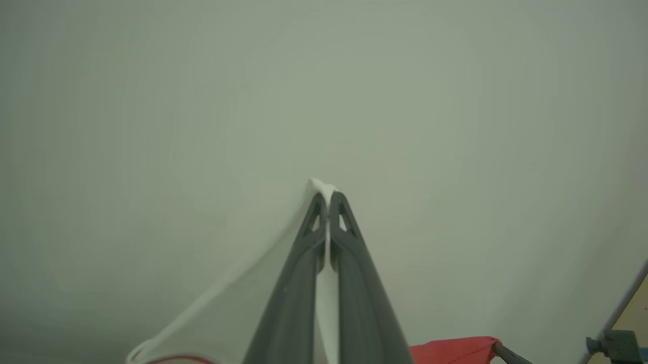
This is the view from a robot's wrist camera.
The camera is separated from pixel [122, 66] by 25 centimeters.
The camera is separated from pixel [82, 214] by 26 centimeters.
The camera is separated from pixel [549, 200] by 56 centimeters.
